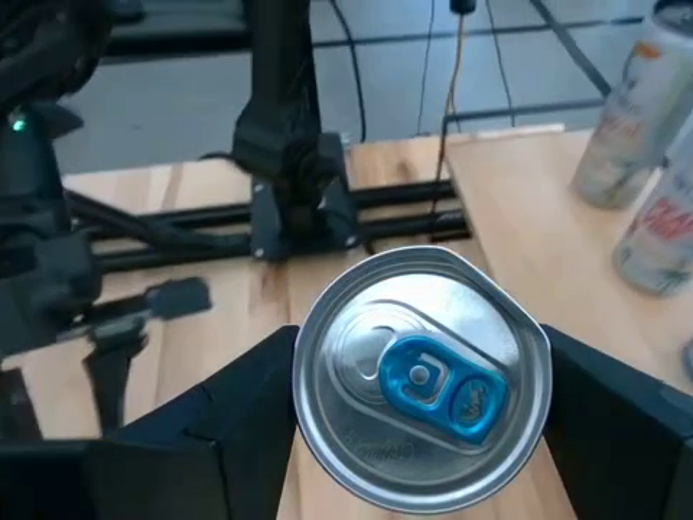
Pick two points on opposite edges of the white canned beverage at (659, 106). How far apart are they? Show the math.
True size ≈ 5.1 cm
Edges: (621, 83), (683, 121)
Size in pixels = sqrt((683 - 621)^2 + (121 - 83)^2) = 73 px
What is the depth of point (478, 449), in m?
0.085
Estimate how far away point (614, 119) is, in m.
0.356
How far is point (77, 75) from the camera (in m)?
0.240
